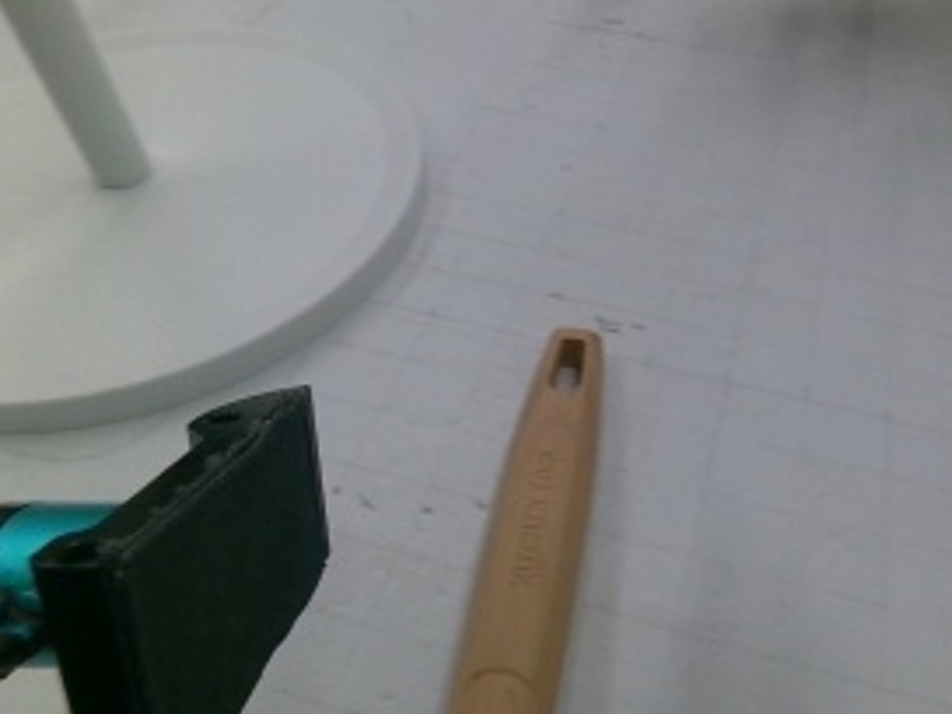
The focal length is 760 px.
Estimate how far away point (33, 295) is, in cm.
23.0
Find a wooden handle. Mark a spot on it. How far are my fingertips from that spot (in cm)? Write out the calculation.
Where the fingertips would meet: at (649, 435), depth ≈ 11.4 cm
Wooden handle: at (516, 642), depth ≈ 16.0 cm
Ahead = object depth − fingertip depth = 16.0 − 11.4 = 4.6 cm
Right of the fingertips ≈ -2.4 cm
Down from the fingertips ≈ 4.7 cm
Total distance = √(ahead² + right² + down²) = √(4.6² + (-2.4)² + 4.7²) = 7.0 cm
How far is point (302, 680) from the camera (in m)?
0.17
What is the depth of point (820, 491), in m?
0.21
